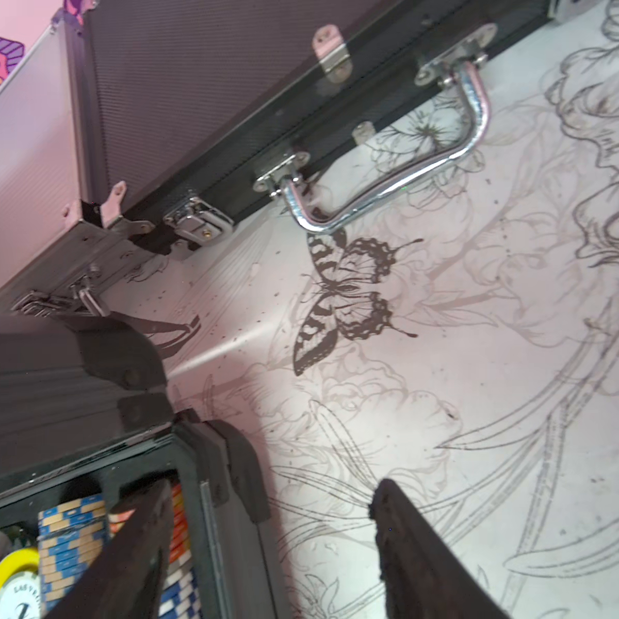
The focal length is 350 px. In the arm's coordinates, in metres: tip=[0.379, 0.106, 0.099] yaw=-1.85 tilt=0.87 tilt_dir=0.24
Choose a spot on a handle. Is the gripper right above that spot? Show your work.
Handle: pixel (461, 69)
Spot straight below the gripper: (365, 460)
Error right in the picture ≈ 0.062 m
Error up in the picture ≈ 0.162 m
Picture right, in the arm's axes = (cos(yaw), sin(yaw)) = (cos(-1.85), sin(-1.85)) = (-0.276, -0.961)
Picture up, in the arm's axes = (-sin(yaw), cos(yaw)) = (0.961, -0.276)
Move = error right × picture right + error up × picture up = 0.062 × (-0.276, -0.961) + 0.162 × (0.961, -0.276) = (0.139, -0.104) m
New position = tip + move = (0.379, 0.106) + (0.139, -0.104) = (0.518, 0.002) m
Length of the move = √(0.139² + (-0.104)²) = 0.174 m
Lined up (within 0.02 m)? 0.174 ≥ 0.02, so no
